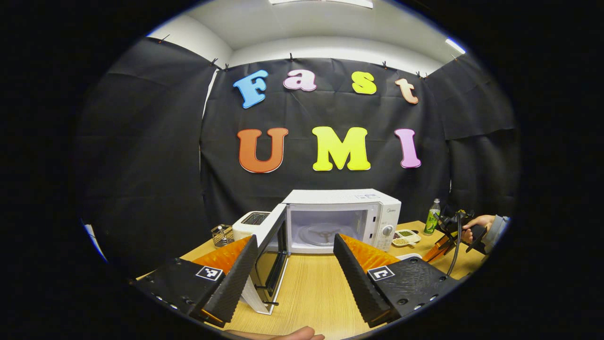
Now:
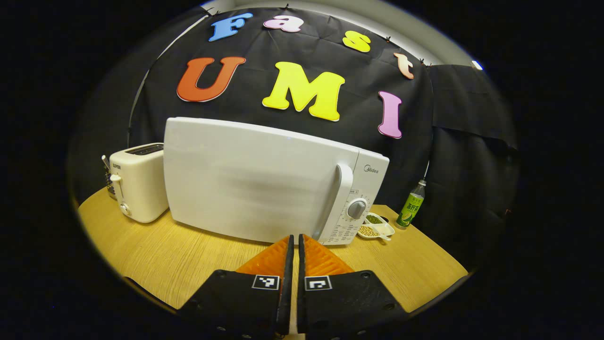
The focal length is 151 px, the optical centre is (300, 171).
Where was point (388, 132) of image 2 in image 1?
[409, 164]
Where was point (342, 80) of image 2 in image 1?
[365, 131]
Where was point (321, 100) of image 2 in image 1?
[354, 155]
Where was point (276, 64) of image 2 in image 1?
[313, 130]
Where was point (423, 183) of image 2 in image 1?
[436, 201]
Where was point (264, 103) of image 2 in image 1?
[314, 168]
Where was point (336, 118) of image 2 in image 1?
[368, 167]
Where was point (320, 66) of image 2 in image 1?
[345, 123]
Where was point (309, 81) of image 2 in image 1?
[341, 141]
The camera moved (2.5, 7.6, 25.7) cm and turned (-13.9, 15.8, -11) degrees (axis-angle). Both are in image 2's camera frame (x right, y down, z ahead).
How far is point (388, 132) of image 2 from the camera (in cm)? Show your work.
Same point in image 1: (409, 164)
Lens distortion: too large to triangulate
Depth ≈ 65.2 cm
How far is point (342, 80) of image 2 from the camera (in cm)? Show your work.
Same point in image 1: (365, 131)
Lens distortion: too large to triangulate
Depth ≈ 57.1 cm
